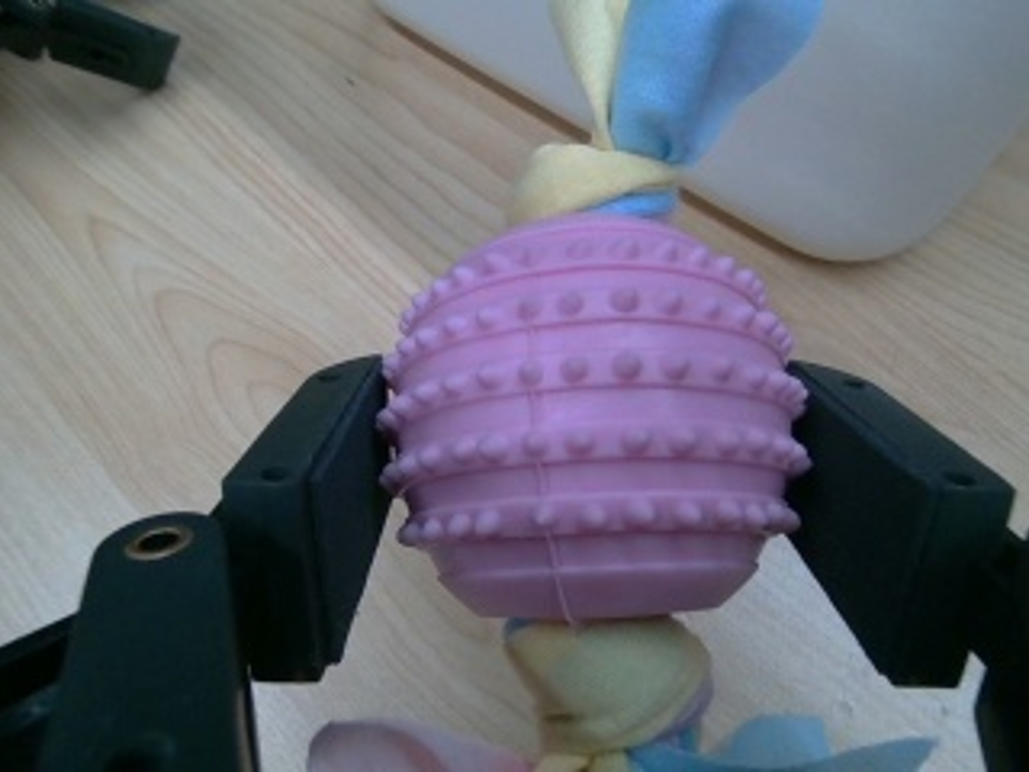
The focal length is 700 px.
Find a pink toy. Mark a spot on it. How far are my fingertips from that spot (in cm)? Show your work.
Where the fingertips would meet: pixel (581, 426), depth ≈ 11.2 cm
Pink toy: pixel (596, 406), depth ≈ 7.2 cm
Ahead = object depth - fingertip depth = 7.2 - 11.2 = -4.0 cm
Right of the fingertips ≈ -0.2 cm
Down from the fingertips ≈ -0.4 cm
Distance = √(ahead² + right² + down²) = √((-4.0)² + (-0.2)² + (-0.4)²) = 4.0 cm
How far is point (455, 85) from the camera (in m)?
0.270
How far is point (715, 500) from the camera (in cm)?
7.2
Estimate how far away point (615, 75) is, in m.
0.086
